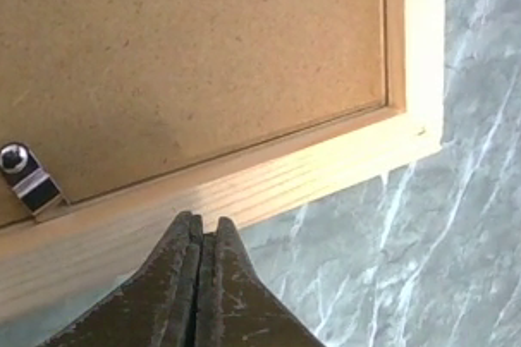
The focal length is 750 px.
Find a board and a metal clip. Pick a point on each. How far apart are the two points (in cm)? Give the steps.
Board: at (248, 170), depth ≈ 17.2 cm
Metal clip: at (19, 167), depth ≈ 14.9 cm
Difference in the image plane ≈ 4.6 cm
Depth difference = 17.2 − 14.9 = 2.3 cm
Total distance = √(difference in the image plane² + depth difference²) = √(4.6² + 2.3²) = 5.1 cm
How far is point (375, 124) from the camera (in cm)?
19.0
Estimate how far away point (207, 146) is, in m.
0.174
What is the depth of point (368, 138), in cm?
19.0
